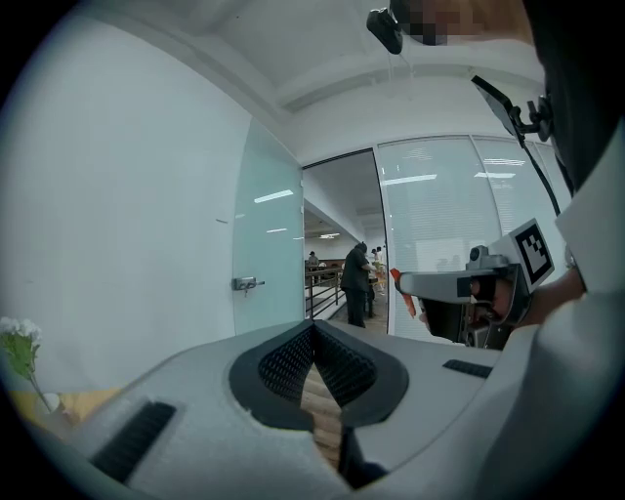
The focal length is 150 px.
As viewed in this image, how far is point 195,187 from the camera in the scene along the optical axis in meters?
0.685

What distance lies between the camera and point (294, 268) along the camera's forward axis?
1483 millimetres

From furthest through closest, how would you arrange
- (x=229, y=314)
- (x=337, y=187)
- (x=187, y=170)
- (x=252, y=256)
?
1. (x=337, y=187)
2. (x=252, y=256)
3. (x=229, y=314)
4. (x=187, y=170)

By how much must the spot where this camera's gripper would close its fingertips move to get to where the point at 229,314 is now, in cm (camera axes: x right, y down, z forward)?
(-54.0, 37.2, 71.1)

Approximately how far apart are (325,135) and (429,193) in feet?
4.641

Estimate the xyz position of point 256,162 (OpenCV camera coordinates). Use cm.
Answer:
(-47.4, -71.4, 108.2)

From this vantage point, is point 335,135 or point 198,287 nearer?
point 198,287

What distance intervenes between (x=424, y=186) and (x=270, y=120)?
201.9 centimetres

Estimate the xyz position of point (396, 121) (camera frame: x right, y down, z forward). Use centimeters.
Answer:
(96.7, -147.2, 125.8)

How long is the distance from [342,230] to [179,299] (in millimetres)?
3300

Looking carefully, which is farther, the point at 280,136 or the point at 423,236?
the point at 280,136

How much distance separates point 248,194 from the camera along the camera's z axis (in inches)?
40.02

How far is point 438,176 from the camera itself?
3.545 ft

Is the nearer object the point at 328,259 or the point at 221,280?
the point at 221,280

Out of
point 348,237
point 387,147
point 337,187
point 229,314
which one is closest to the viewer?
point 229,314

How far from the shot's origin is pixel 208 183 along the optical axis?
754 mm

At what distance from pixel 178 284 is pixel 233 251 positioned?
39.1 cm

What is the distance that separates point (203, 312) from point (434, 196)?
6.494ft

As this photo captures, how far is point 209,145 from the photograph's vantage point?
2.390 ft

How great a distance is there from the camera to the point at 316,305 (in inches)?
102.74

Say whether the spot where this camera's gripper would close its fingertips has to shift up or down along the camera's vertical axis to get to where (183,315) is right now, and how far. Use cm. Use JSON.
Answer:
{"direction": "down", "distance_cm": 30.0}

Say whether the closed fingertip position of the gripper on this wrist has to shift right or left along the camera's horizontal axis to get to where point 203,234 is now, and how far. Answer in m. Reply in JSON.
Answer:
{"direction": "left", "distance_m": 0.641}

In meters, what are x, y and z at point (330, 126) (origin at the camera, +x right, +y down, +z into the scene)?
(0.224, -1.601, 1.606)

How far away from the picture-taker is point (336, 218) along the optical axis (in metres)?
3.117

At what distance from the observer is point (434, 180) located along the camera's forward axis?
3.619 feet

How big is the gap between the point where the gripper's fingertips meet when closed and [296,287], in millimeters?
1432

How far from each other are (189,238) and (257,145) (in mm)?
966
